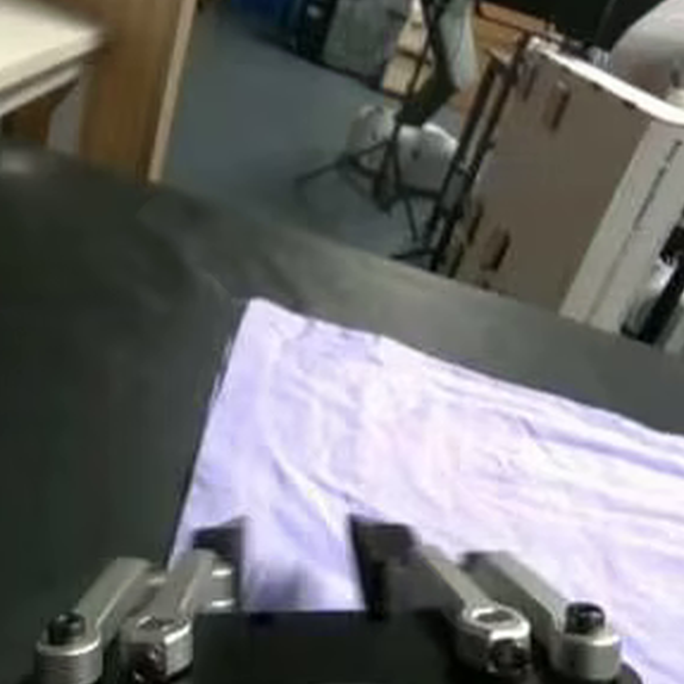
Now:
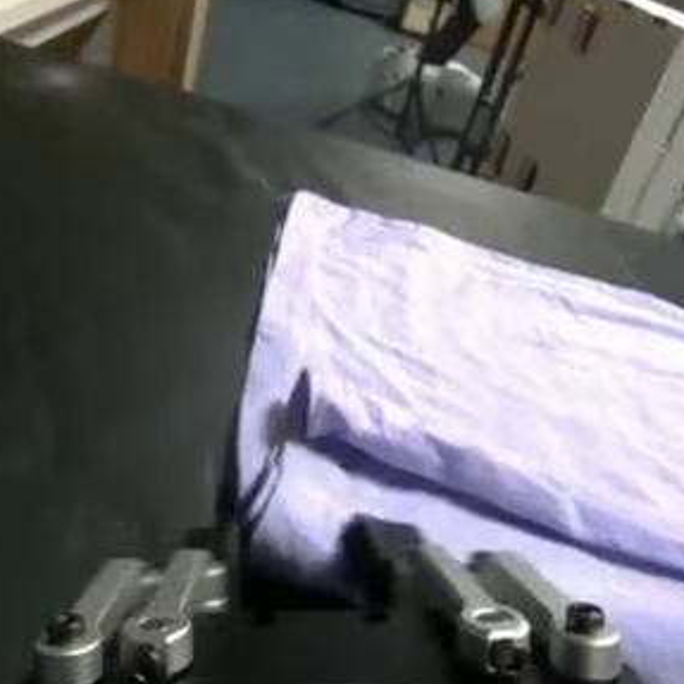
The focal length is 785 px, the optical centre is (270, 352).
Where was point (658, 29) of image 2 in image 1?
[627, 112]
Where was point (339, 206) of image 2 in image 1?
[296, 315]
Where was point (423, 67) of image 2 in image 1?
[400, 128]
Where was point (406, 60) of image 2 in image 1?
[384, 121]
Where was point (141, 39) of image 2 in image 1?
[114, 105]
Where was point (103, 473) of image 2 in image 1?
[1, 666]
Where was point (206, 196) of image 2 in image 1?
[154, 304]
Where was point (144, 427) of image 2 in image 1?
[55, 602]
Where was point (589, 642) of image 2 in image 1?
on the gripper
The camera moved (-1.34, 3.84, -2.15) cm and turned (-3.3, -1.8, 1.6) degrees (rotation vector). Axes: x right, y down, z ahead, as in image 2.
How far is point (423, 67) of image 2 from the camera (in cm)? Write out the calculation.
Match in image 1: (400, 128)
Lens distortion: small
With the camera's turn undone = (400, 128) rotated by (3.3, 1.8, -1.6) degrees = (421, 73)
Disparity in y = 73 - 67 = 6 px, too small to triangulate
Depth ≈ 341.0 cm
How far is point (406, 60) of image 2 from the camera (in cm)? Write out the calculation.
Match in image 1: (384, 121)
Lens distortion: small
With the camera's turn undone = (384, 121) rotated by (3.3, 1.8, -1.6) degrees = (404, 66)
Disparity in y = 66 - 60 = 6 px, too small to triangulate
Depth ≈ 369.5 cm
